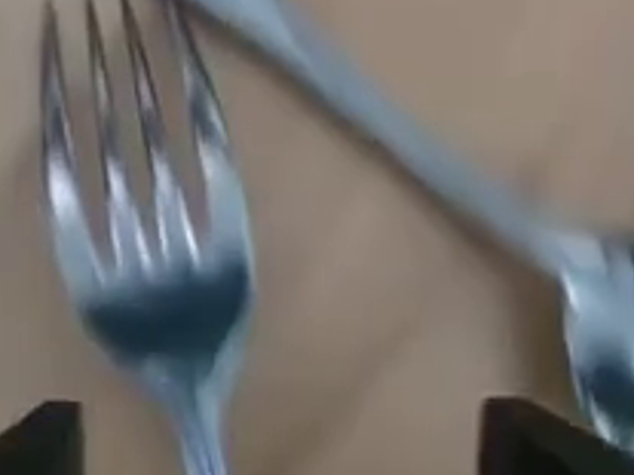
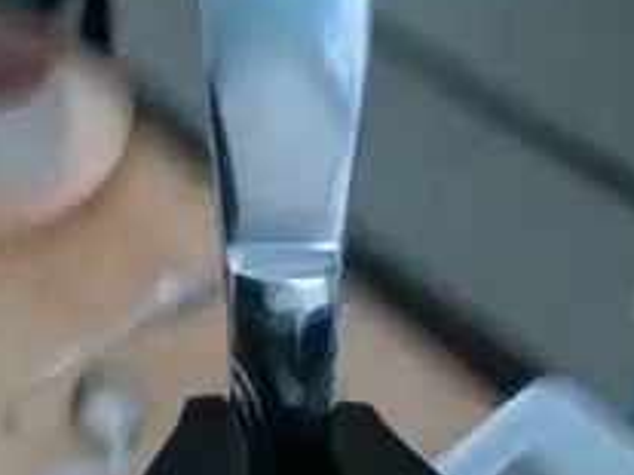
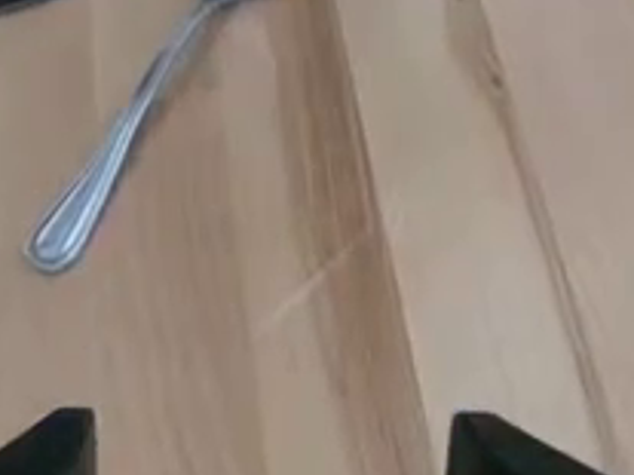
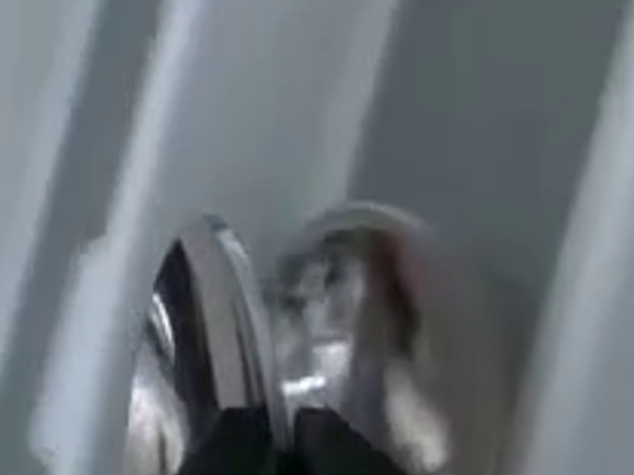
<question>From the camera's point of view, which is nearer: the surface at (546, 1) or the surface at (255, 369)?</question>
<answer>When the surface at (546, 1) and the surface at (255, 369) are compared by distance to the camera, the closer is the surface at (255, 369).</answer>
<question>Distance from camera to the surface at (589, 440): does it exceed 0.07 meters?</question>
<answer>Yes.</answer>
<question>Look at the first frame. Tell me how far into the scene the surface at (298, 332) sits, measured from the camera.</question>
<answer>The picture puts the surface at (298, 332) at a depth of 0.156 meters.</answer>
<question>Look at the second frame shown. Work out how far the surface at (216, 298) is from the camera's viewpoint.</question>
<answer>The surface at (216, 298) has a depth from the camera of 0.667 meters.</answer>
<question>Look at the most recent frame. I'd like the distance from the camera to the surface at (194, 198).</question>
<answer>Judging by eye, the surface at (194, 198) is 0.138 meters from the camera.</answer>
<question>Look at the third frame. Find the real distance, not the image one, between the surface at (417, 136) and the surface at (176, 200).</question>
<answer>The real-world distance between the surface at (417, 136) and the surface at (176, 200) is approximately 0.082 meters.</answer>
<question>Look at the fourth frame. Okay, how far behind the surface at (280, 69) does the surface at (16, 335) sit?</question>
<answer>The extra depth of the surface at (16, 335) over the surface at (280, 69) is 0.035 meters.</answer>
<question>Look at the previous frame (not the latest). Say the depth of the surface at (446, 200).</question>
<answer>The surface at (446, 200) is at a depth of 0.313 meters.</answer>
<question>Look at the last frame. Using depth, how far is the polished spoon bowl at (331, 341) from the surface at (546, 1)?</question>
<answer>A straight line from the polished spoon bowl at (331, 341) to the surface at (546, 1) would be 0.060 meters long.</answer>
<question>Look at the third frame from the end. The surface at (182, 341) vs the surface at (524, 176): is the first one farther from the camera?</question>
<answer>No.</answer>
